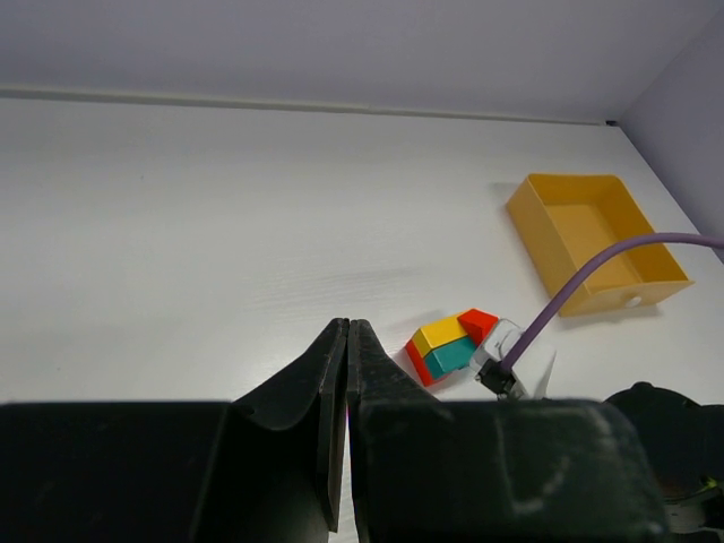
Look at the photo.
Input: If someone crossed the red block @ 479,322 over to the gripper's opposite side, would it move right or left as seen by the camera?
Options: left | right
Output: left
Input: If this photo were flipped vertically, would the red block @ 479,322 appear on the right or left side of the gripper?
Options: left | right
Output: right
